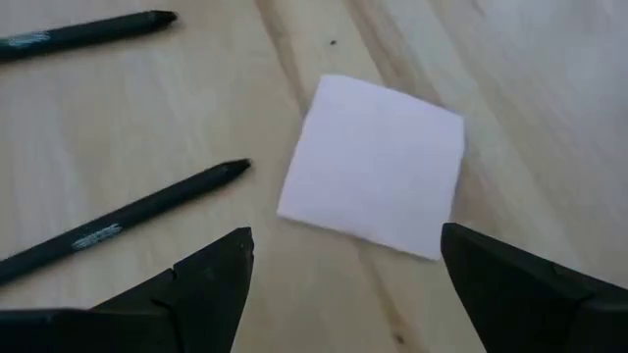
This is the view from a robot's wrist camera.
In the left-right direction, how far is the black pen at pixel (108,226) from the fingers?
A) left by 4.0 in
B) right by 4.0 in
A
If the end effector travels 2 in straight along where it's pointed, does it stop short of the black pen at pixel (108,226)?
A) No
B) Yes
A
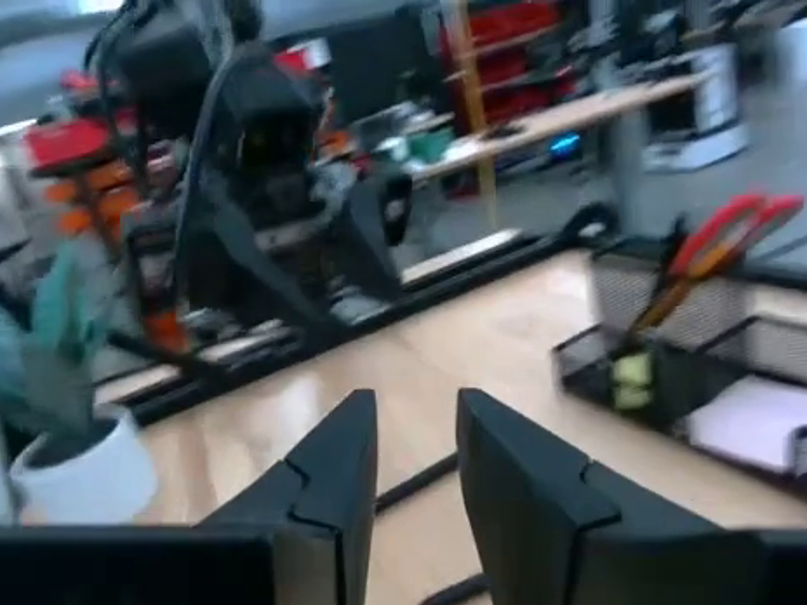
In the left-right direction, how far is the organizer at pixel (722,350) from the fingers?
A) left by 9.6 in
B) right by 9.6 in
B
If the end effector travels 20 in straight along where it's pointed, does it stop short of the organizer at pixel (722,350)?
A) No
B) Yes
A
